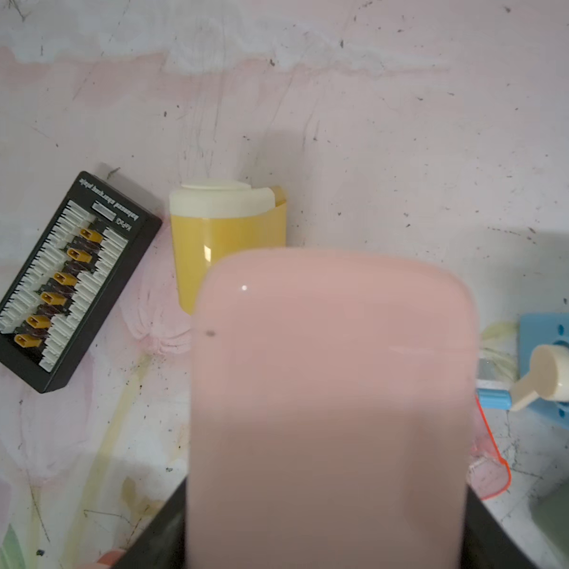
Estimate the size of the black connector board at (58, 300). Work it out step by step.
Real span ≈ 14.2 cm
Edges: (15, 372), (123, 196)
Span in the image = √((123 − 15)² + (372 − 196)²) = 206 px
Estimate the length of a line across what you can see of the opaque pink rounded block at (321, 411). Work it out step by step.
Real span ≈ 4.8 cm
Edges: (191, 407), (471, 416)
Span in the image = √((471 − 191)² + (416 − 407)²) = 280 px
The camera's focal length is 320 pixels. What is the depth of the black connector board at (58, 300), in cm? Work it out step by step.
Distance = focal length × real span ÷ span in the image = 320 × 14.2 ÷ 206 = 22.1 cm
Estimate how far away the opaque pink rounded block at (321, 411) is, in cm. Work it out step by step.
Distance = focal length × real span ÷ span in the image = 320 × 4.8 ÷ 280 = 5.5 cm
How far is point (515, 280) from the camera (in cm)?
22.2
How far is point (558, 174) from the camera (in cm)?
22.7
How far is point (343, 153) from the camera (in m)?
0.243
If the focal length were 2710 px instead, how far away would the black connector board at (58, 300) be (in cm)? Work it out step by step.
Distance = focal length × real span ÷ span in the image = 2710 × 14.2 ÷ 206 = 186.8 cm
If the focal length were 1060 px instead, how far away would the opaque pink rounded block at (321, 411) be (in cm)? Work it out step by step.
Distance = focal length × real span ÷ span in the image = 1060 × 4.8 ÷ 280 = 18.2 cm
